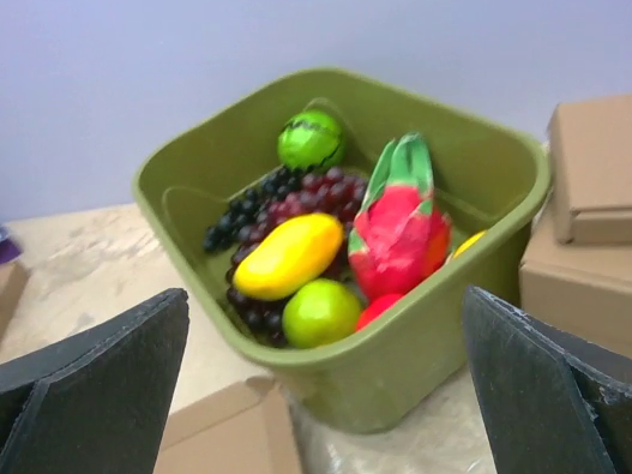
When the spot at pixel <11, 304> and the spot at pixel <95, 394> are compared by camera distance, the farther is the spot at pixel <11, 304>.
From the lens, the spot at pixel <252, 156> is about 24 in away.
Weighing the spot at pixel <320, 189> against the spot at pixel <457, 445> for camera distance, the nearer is the spot at pixel <457, 445>.
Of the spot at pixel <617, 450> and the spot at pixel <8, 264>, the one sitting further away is the spot at pixel <8, 264>.
